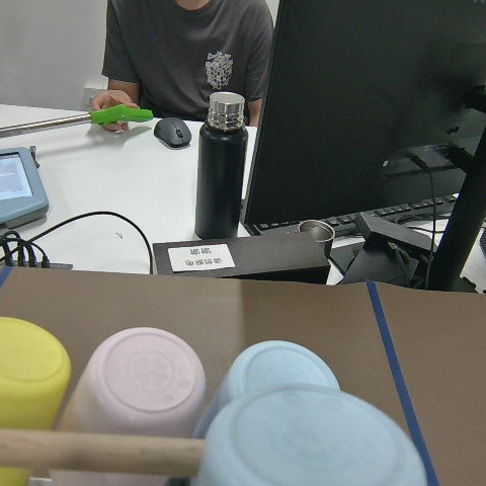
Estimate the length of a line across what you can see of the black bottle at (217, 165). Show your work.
Physical size ≈ 6.5 cm
Edges: (198, 163), (243, 168)
Size in pixels = √((243 − 198)² + (168 − 163)²) = 45 px
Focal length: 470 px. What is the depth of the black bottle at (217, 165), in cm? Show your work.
Depth = focal length × physical size / size in pixels = 470 × 6.5 / 45 = 67.9 cm
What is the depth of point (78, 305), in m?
0.466
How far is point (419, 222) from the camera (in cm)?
85.8
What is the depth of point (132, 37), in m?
1.246
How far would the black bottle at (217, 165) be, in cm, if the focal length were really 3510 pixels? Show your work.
Depth = focal length × physical size / size in pixels = 3510 × 6.5 / 45 = 507.0 cm
